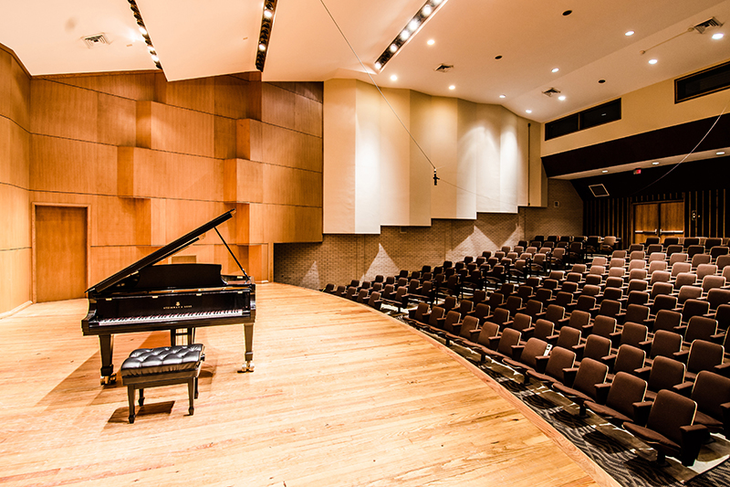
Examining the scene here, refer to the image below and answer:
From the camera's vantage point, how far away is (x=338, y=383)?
266 cm

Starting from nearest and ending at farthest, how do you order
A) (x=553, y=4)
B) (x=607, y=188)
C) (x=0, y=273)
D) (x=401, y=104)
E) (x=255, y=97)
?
(x=0, y=273), (x=553, y=4), (x=255, y=97), (x=401, y=104), (x=607, y=188)

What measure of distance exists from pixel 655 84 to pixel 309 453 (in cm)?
1024

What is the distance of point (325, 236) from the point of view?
325 inches

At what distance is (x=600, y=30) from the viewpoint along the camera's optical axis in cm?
610

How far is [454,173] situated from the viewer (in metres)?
9.48

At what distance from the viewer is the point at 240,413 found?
7.30 feet

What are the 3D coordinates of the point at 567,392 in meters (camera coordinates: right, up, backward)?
(1.69, -1.24, -2.93)

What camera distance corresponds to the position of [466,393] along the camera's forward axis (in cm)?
252

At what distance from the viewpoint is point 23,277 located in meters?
4.75

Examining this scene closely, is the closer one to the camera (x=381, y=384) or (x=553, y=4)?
(x=381, y=384)

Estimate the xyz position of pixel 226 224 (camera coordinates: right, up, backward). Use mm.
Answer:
(-2732, 379, -6945)

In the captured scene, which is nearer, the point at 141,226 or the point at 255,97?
the point at 141,226

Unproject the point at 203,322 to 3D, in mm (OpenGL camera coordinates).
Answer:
(-1213, -595, -2633)

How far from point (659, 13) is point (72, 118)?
918 centimetres

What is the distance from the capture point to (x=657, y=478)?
2320 mm

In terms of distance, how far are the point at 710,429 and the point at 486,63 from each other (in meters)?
7.11

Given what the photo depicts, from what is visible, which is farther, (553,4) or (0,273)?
(553,4)

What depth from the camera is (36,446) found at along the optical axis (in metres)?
1.89

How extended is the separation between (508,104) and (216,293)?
10014 mm

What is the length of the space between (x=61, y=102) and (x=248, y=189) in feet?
9.58

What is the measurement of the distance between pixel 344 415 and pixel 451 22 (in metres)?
6.14

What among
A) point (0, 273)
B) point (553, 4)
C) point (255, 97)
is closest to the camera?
point (0, 273)
